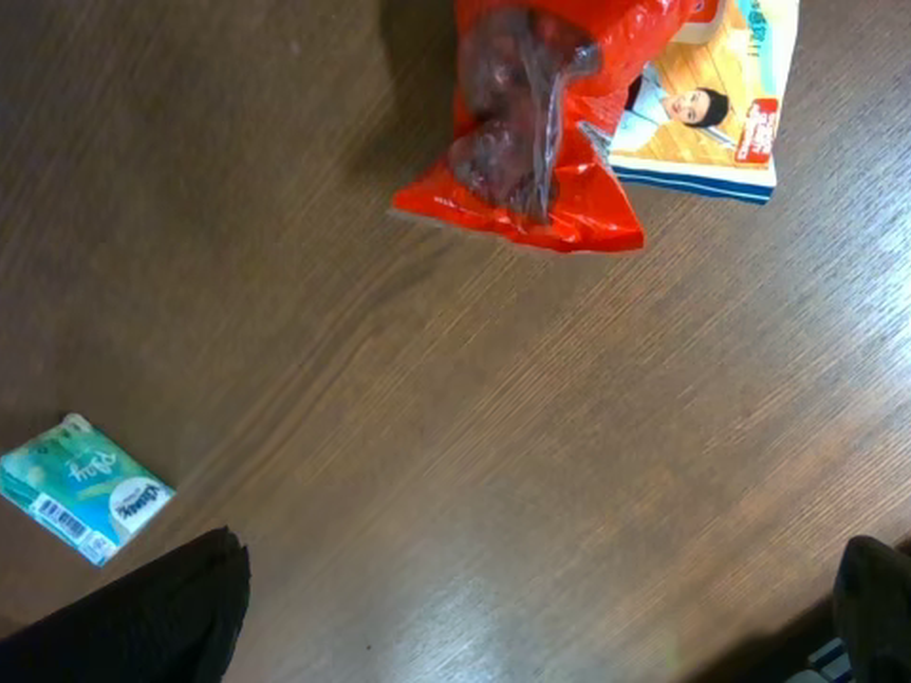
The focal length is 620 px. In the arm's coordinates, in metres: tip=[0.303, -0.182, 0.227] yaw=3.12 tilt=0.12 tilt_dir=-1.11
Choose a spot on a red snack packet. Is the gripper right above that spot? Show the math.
Red snack packet: at (520, 183)
Spot straight below the gripper: (567, 262)
Gap right in the picture ≈ -0.017 m
Gap up in the picture ≈ 0.045 m
Picture right, in the arm's axes = (cos(yaw), sin(yaw)) = (cos(3.12), sin(3.12)) = (-1.000, 0.022)
Picture up, in the arm's axes = (-sin(yaw), cos(yaw)) = (-0.022, -1.000)
Move = gap right * picture right + gap up * picture up = -0.017 * (-1.000, 0.022) + 0.045 * (-0.022, -1.000) = (0.016, -0.045) m
Goal = tip + move = (0.303, -0.182) + (0.016, -0.045) = (0.319, -0.227) m
Length of the move = sqrt(0.016^2 + (-0.045)^2) = 0.048 m
Lined up (within 0.02 m)? 0.048 >= 0.02, so no
